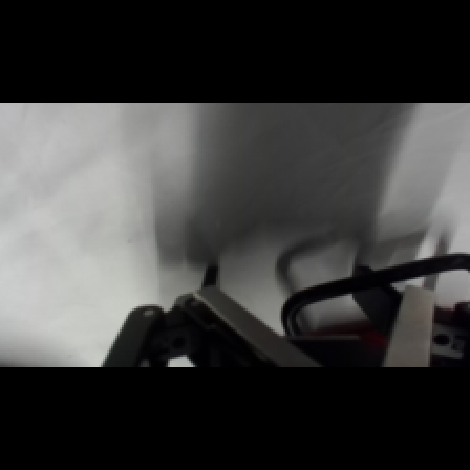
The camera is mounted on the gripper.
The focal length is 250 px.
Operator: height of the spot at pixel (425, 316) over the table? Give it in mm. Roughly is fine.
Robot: 66 mm.
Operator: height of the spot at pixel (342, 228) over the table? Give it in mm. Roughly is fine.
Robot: 0 mm.
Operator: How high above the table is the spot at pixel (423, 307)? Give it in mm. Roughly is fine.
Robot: 60 mm.
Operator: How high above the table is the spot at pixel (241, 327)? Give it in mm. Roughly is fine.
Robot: 69 mm.
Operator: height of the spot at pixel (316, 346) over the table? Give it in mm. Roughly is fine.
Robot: 73 mm.
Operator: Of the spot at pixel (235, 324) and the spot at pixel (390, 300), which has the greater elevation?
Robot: The spot at pixel (235, 324).
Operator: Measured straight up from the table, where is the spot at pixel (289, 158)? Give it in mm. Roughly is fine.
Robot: 0 mm.
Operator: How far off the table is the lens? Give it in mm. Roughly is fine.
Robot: 134 mm.
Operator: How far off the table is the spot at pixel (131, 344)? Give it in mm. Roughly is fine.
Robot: 72 mm.
